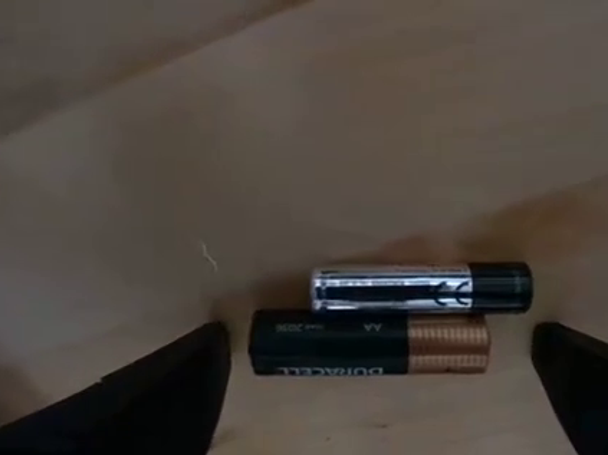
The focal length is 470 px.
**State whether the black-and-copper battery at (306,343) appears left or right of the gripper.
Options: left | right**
left

